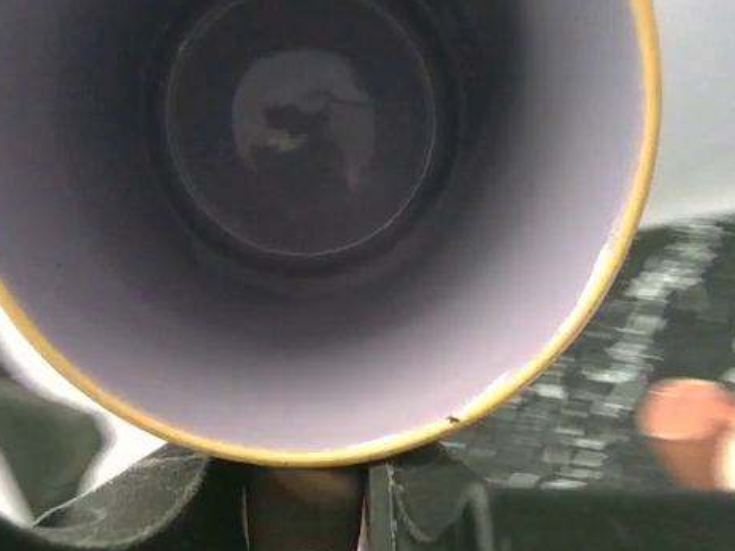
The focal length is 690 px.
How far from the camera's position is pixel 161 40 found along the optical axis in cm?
12.9

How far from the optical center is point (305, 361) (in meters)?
0.12

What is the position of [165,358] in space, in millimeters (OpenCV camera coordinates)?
(-31, 13, 104)

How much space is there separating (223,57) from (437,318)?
0.07m

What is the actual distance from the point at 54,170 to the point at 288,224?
0.05m

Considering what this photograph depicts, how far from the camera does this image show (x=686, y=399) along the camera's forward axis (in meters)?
0.48

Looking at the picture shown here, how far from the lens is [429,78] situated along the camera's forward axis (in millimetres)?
138

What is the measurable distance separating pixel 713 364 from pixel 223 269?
601 millimetres

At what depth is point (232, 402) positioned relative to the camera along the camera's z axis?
10.2cm

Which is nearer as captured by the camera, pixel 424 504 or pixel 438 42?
pixel 424 504

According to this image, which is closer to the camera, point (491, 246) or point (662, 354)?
point (491, 246)

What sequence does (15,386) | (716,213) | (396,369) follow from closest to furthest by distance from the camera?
(396,369) < (15,386) < (716,213)

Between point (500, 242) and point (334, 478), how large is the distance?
4.8cm

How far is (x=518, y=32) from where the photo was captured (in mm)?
108

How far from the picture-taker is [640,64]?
0.09 meters

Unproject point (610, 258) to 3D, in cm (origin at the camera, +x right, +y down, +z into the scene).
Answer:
(3.1, -0.2, 9.0)

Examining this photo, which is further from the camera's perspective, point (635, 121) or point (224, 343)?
point (224, 343)

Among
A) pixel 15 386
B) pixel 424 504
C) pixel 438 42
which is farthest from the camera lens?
pixel 15 386

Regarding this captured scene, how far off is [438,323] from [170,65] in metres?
0.07

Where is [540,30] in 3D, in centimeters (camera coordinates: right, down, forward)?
(2.5, -3.6, 10.3)

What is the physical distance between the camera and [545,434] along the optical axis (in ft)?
2.39

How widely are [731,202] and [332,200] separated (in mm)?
726

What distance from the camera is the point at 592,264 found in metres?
0.09
